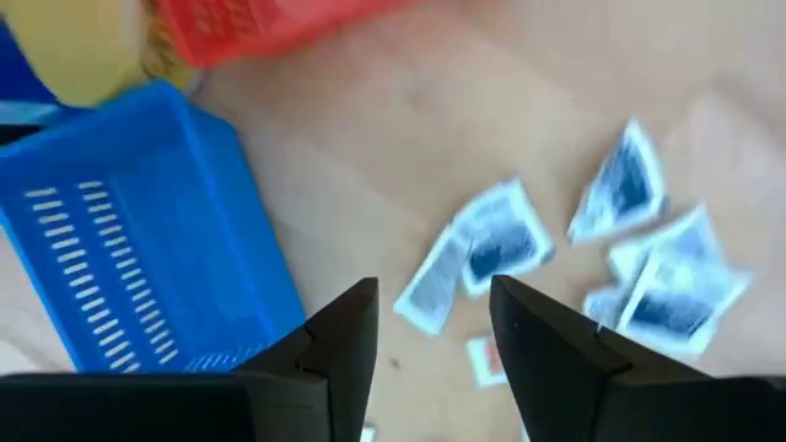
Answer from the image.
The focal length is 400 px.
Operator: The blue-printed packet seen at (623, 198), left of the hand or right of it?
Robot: right
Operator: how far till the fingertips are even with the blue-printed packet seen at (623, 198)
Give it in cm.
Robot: approx. 9 centimetres
